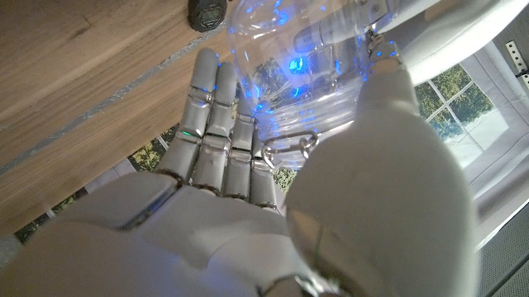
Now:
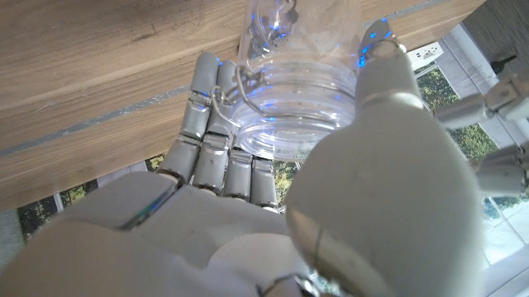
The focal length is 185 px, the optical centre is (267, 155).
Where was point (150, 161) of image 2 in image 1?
[132, 157]
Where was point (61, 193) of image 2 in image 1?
[53, 208]
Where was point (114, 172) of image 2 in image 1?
[100, 175]
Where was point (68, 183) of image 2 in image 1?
[56, 198]
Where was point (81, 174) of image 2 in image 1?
[66, 186]
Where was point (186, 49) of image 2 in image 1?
[131, 34]
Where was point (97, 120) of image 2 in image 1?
[62, 131]
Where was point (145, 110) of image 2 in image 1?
[109, 109]
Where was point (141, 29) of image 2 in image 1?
[73, 24]
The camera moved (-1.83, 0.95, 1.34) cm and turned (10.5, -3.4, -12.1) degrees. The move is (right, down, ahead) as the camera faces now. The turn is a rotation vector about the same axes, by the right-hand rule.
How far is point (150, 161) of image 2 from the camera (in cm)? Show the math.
Match in image 1: (132, 157)
Lens distortion: small
Without the rotation = (132, 157) rotated by (-10.5, 3.4, 12.1) degrees = (146, 164)
Parallax in x = 146 - 150 = -4 px, too small to triangulate
Estimated depth: about 58.8 cm
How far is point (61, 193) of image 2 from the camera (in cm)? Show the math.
Match in image 1: (53, 208)
Lens distortion: small
Without the rotation = (53, 208) rotated by (-10.5, 3.4, 12.1) degrees = (59, 196)
Parallax in y = 196 - 193 = 3 px, too small to triangulate
Estimated depth: about 56.1 cm
